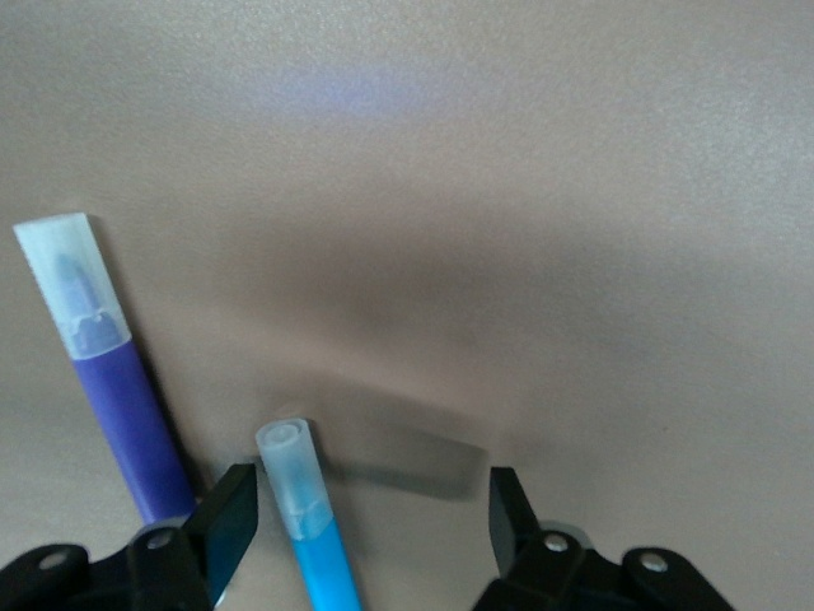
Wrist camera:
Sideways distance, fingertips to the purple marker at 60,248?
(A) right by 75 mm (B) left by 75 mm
(B) left by 75 mm
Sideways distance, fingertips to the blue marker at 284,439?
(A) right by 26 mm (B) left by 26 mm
(B) left by 26 mm
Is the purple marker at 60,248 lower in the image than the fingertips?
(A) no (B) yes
(A) no
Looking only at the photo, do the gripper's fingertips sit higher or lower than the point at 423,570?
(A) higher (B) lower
(A) higher
